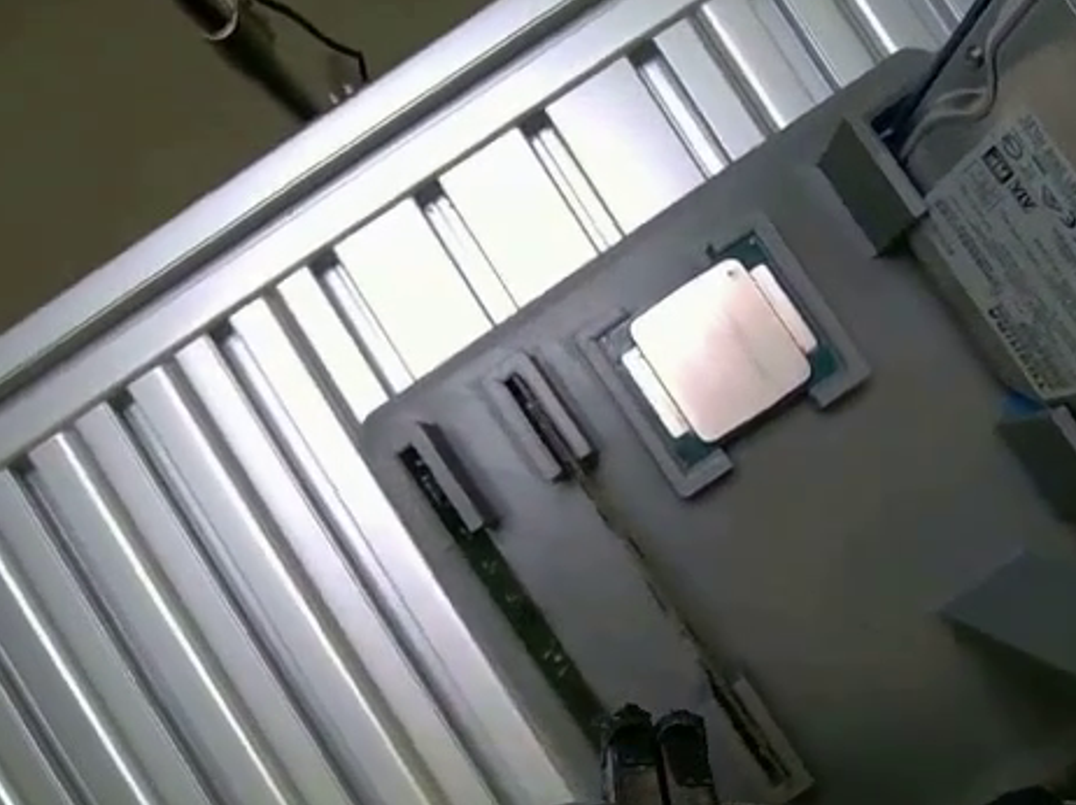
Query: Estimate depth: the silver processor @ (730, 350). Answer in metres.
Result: 0.26 metres.
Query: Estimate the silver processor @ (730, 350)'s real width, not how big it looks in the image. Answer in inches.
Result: 2 inches.
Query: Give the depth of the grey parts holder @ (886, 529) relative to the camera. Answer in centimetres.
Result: 27 centimetres.
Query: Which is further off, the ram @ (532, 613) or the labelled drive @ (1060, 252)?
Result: The ram.
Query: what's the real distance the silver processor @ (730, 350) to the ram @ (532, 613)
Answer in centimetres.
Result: 9 centimetres.
